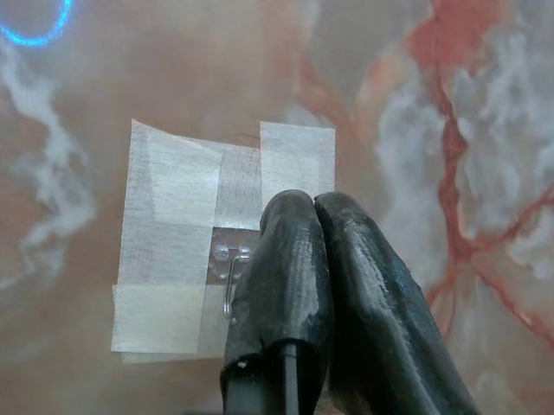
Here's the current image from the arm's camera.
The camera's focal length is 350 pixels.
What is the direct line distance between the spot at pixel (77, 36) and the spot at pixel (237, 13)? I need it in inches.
2.3 in
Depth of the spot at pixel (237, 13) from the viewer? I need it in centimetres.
Estimated at 13.8 cm.
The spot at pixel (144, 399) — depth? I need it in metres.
The depth is 0.143 m.
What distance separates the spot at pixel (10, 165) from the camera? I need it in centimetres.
About 11.9 cm from the camera.
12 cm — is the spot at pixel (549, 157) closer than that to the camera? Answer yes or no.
no
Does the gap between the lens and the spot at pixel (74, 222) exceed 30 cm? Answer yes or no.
no
